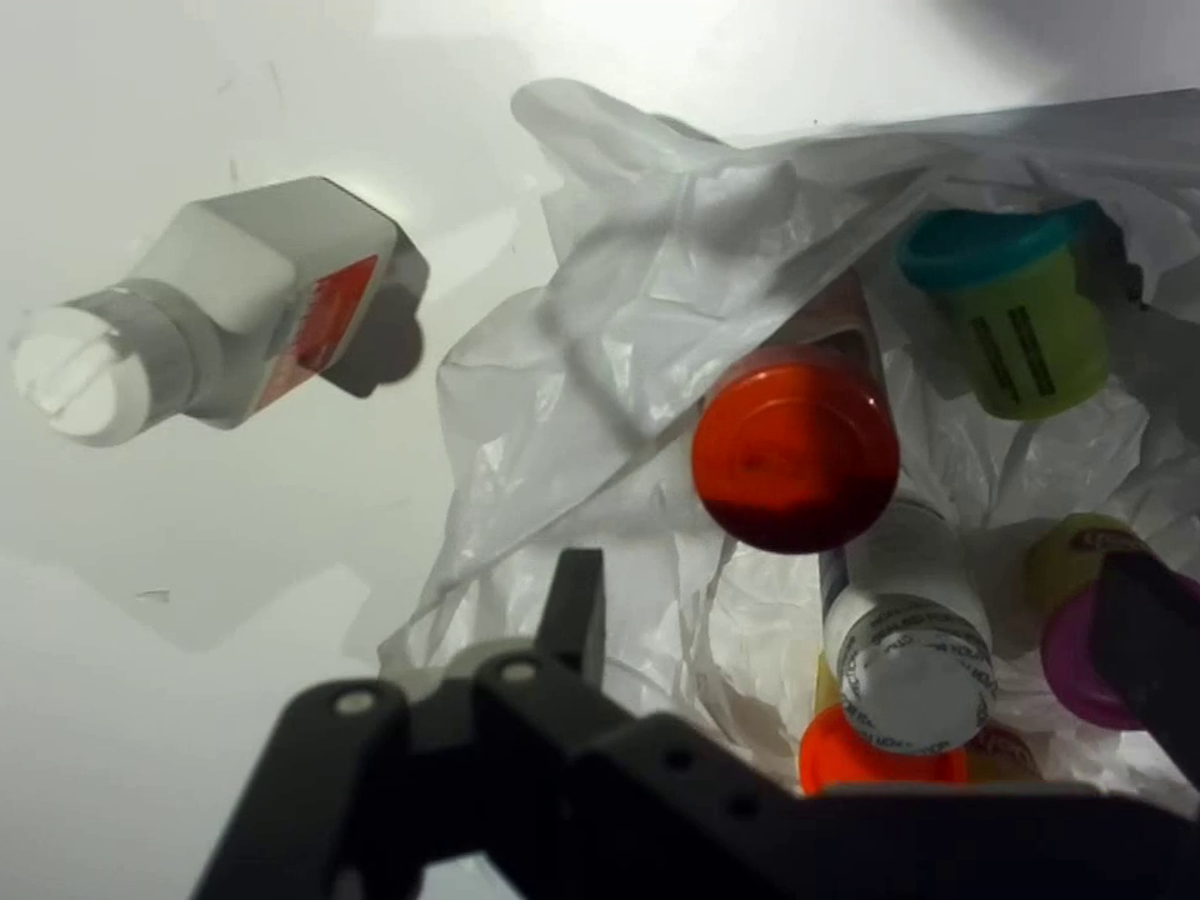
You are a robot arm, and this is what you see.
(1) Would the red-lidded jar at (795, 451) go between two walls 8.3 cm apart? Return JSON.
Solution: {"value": true}
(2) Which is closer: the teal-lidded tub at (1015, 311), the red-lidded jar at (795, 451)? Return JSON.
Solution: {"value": "red-lidded jar"}
